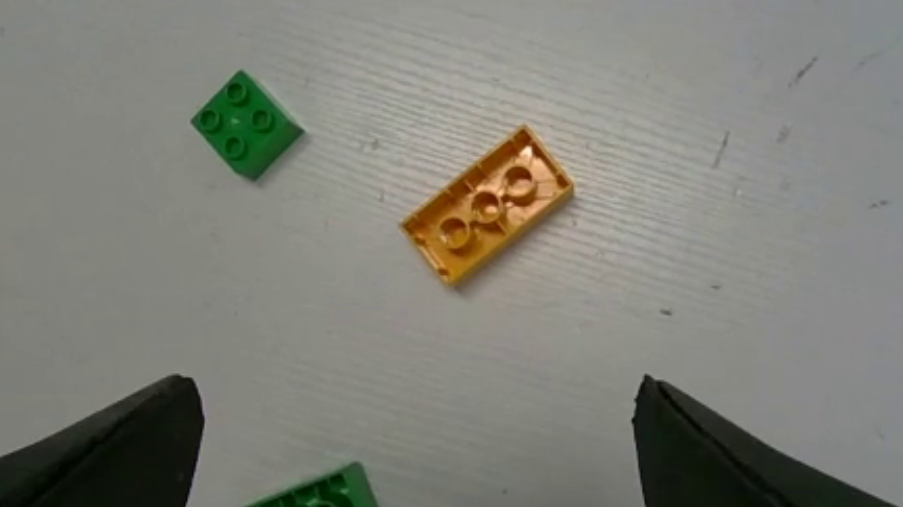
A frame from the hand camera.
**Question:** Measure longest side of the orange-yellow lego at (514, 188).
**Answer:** 62 millimetres

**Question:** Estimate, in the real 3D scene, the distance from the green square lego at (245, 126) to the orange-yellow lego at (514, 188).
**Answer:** 115 millimetres

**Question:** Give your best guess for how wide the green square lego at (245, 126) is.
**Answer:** 36 millimetres

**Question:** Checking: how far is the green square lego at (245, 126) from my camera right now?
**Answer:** 338 millimetres

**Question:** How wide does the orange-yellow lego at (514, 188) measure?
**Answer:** 34 millimetres

